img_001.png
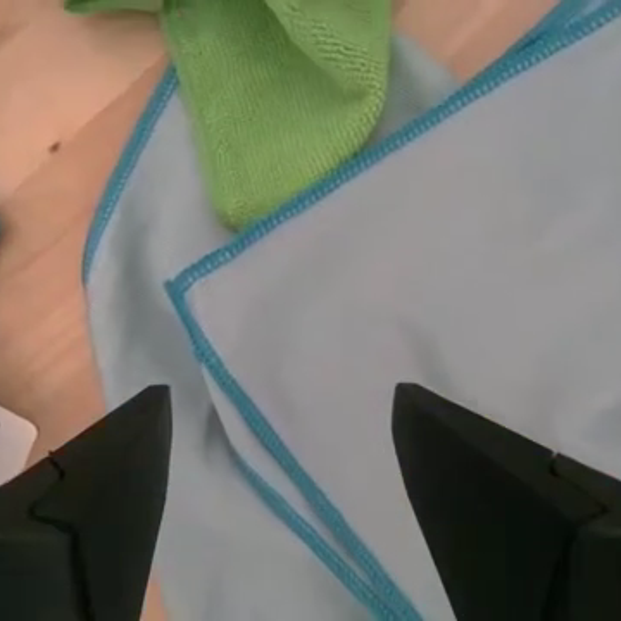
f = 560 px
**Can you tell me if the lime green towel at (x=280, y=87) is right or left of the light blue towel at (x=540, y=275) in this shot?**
Left.

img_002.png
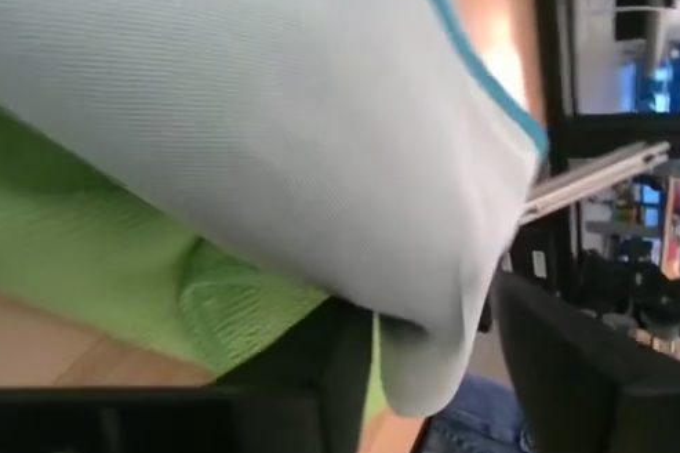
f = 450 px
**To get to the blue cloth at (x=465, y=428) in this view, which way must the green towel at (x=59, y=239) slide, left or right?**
Right.

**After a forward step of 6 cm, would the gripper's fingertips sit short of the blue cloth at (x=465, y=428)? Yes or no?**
Yes.

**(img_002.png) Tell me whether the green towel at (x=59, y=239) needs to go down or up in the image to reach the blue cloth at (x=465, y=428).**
Down.

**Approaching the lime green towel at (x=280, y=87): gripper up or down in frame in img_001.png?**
Up.

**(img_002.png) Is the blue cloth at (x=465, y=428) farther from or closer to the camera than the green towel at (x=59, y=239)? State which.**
Farther.

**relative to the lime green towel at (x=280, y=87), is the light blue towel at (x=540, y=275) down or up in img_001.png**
Down.

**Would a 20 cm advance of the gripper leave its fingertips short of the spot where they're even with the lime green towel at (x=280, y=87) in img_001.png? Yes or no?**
No.

